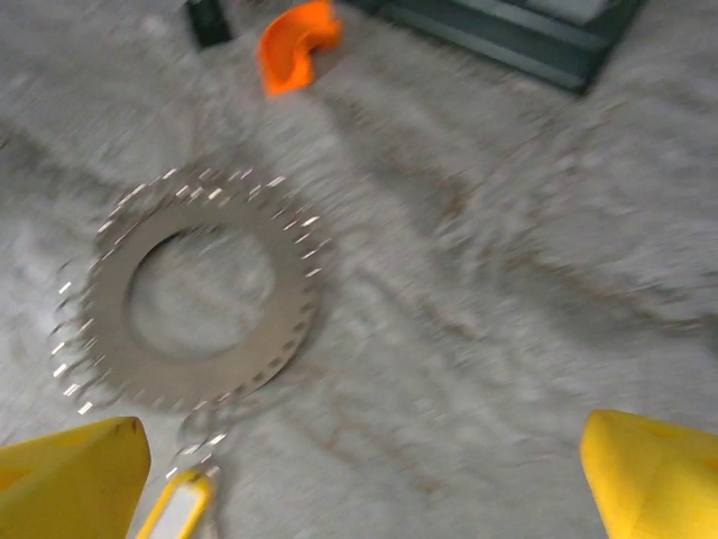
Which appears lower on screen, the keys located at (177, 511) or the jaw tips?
the keys located at (177, 511)
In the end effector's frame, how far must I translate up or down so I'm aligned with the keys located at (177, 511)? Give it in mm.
122 down
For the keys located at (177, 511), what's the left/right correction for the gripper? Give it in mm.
89 left
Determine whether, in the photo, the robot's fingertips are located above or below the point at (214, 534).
above
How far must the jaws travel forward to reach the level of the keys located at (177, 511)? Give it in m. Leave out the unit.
0.070
